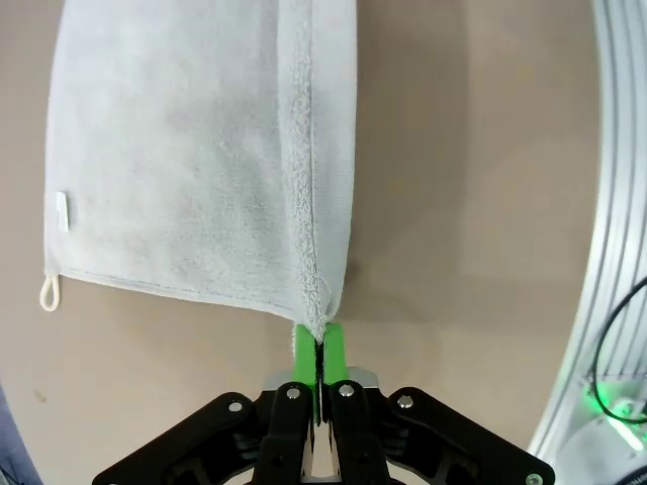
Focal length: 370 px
> What's the camera depth reading for the surface at [84, 361]?
28 cm
> how far is it the surface at [84, 361] to the surface at [512, 324]
35 cm
> Distance of the surface at [482, 312] from the lens?
22 cm
> Which has the lower depth value, the surface at [216, 383] or the surface at [541, 236]?
The surface at [541, 236]
> What depth would a depth sensor at the camera report for the surface at [120, 129]?
23 cm
> From this vantage point, how far off is the surface at [188, 366]?
26 cm
> What's the 3D distance the surface at [482, 312] to the surface at [188, 366]?
21 cm
> What's the range from the camera to the surface at [512, 324]?
21 cm
